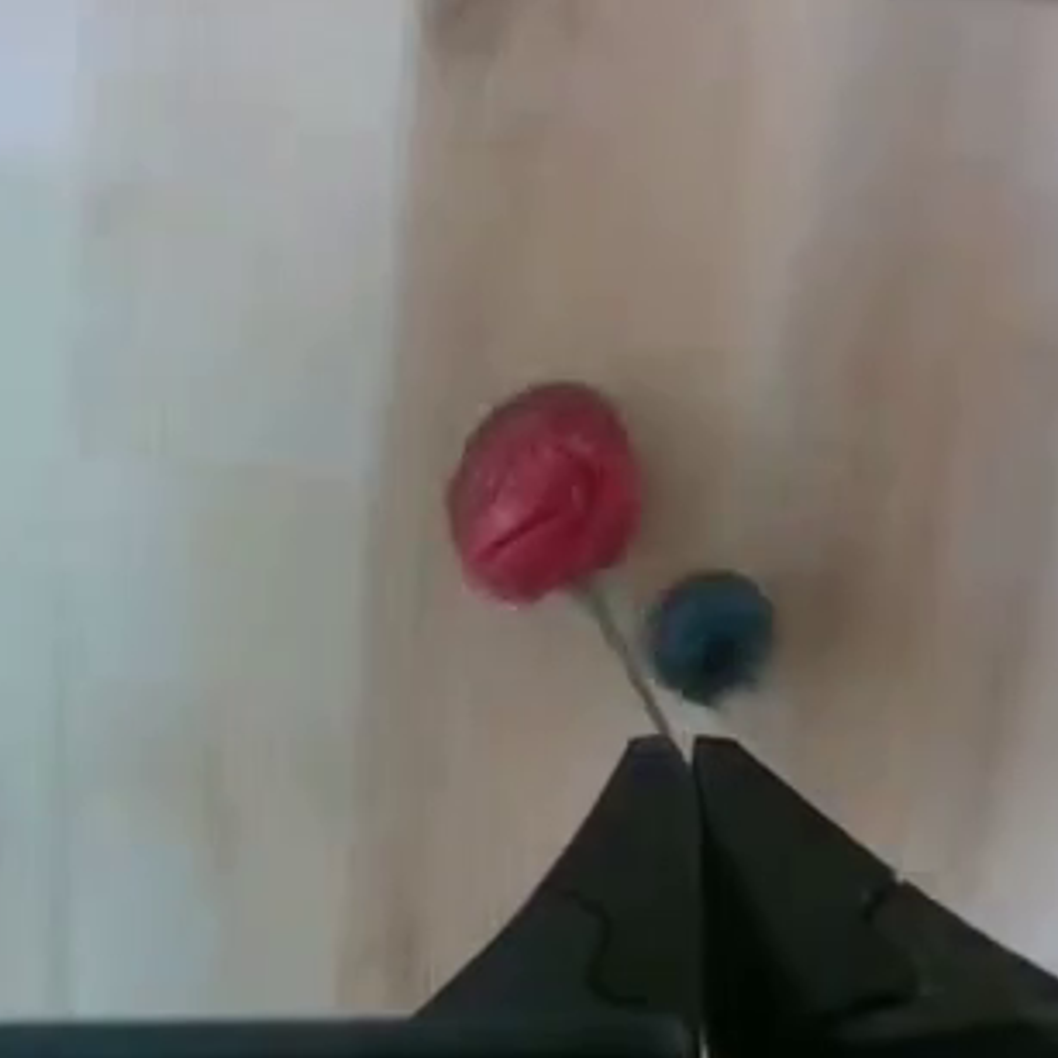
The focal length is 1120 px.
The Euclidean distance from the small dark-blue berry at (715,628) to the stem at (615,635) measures 1.3cm.
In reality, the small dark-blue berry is 1.4cm wide.
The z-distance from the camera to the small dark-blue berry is 12.5cm.
